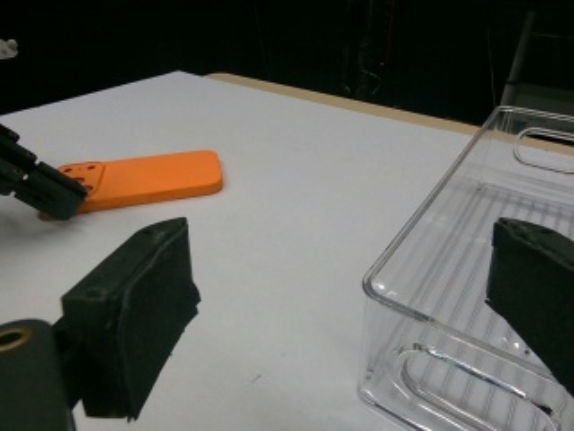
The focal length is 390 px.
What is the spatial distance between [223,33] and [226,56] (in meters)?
0.087

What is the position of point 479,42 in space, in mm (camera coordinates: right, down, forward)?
(812, -730, 1588)

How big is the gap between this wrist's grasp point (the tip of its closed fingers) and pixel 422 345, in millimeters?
61

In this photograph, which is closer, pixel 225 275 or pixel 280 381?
pixel 280 381

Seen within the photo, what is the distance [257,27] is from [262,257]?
1.534 metres

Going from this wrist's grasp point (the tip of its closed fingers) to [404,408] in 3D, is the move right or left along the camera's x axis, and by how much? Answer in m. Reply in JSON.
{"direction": "right", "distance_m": 0.040}

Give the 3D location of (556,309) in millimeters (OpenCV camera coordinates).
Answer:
(54, 19, 74)

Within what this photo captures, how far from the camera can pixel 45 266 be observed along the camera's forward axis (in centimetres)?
28.0

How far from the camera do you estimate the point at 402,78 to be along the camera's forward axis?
76.84 inches

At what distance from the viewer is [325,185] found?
1.188 ft

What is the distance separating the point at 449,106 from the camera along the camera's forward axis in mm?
1712

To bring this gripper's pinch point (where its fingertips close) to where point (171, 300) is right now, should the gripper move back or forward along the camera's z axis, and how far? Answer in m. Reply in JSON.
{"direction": "back", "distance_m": 0.029}

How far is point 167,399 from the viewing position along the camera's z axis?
0.637ft

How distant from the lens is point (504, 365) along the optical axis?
123mm

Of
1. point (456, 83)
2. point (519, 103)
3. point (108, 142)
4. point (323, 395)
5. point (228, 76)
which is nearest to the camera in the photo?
point (323, 395)

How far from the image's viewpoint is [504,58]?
158.4 centimetres

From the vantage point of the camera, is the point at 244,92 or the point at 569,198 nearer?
the point at 569,198

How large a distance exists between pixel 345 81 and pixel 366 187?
1.560m

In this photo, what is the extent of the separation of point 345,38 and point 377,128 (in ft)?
4.349

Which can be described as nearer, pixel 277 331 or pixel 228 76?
pixel 277 331

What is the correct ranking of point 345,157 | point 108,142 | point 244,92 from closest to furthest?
point 345,157 < point 108,142 < point 244,92

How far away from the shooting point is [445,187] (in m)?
0.221

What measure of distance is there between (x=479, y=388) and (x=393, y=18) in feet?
6.833

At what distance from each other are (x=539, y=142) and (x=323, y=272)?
1.126ft

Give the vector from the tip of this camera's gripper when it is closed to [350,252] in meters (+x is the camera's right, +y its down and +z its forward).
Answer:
(0.031, 0.020, 0.169)

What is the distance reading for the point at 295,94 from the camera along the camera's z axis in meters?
0.654

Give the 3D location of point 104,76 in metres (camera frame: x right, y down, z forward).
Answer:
(-0.542, -0.415, 1.186)
